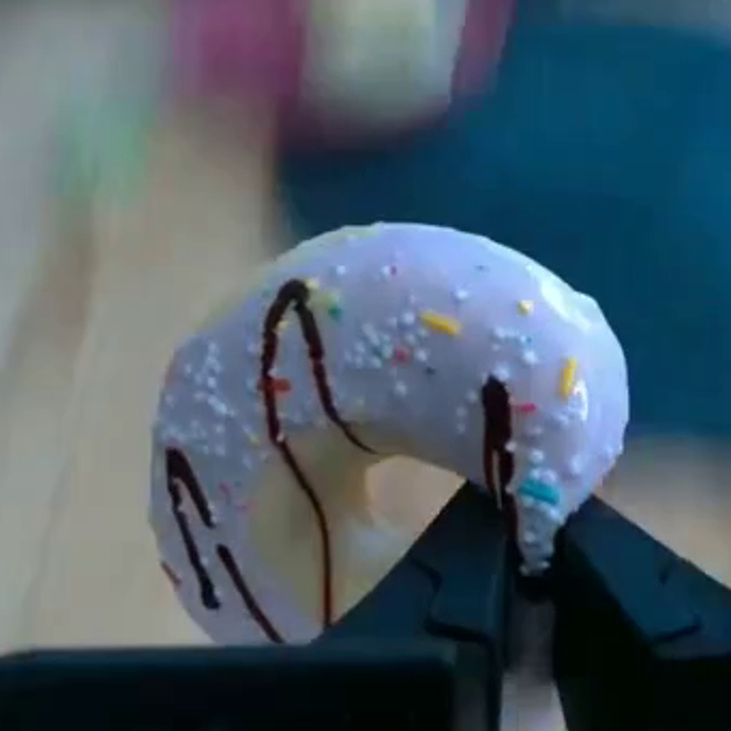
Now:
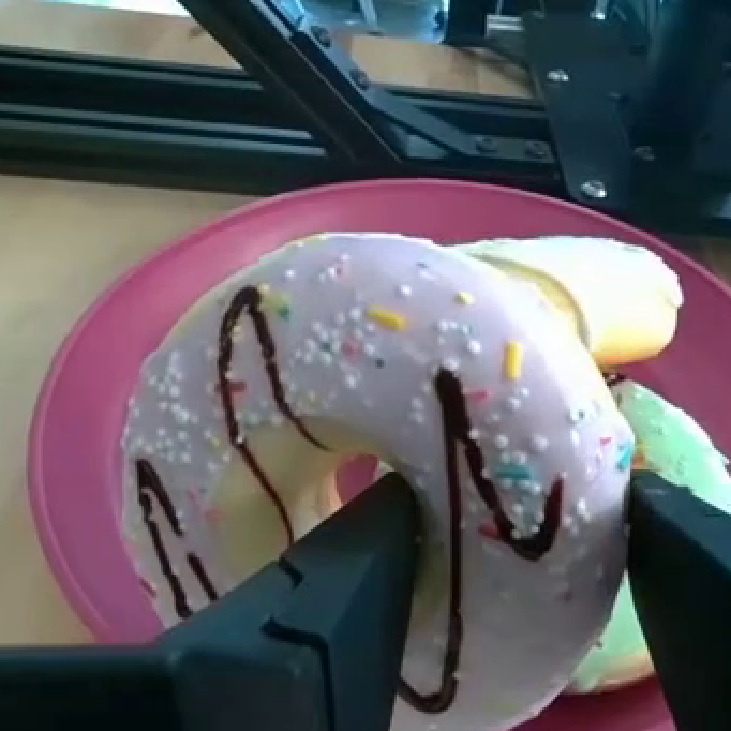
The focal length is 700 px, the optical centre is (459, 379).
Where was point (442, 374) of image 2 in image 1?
moved
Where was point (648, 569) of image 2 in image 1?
on the gripper
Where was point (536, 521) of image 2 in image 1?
moved
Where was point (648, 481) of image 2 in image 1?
on the gripper
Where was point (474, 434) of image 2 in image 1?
moved
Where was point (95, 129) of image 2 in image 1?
out of view
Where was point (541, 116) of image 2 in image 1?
out of view
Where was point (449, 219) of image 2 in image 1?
out of view
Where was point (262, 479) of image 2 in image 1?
moved
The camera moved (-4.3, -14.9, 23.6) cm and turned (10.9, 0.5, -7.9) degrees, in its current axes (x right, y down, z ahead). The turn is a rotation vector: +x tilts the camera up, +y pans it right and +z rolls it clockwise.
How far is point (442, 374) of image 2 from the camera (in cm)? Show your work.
In image 1: it moved, so can't triangulate
Depth ~ 9.1 cm
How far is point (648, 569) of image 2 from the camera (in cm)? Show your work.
In image 1: it moves with the camera, so can't triangulate
Depth ~ 9.3 cm
